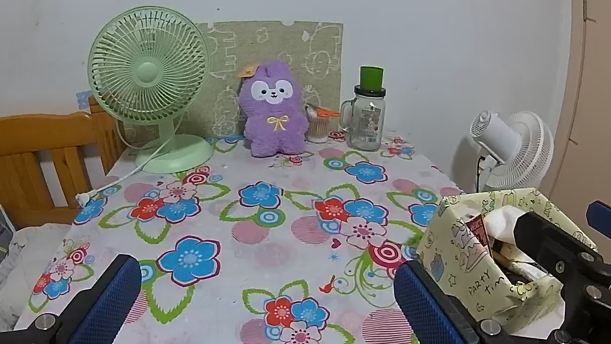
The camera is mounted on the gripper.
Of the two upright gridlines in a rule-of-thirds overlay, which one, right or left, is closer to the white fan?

Right

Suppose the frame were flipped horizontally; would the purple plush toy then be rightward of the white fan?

Yes

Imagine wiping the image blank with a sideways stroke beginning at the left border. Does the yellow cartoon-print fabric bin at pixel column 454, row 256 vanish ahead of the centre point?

No

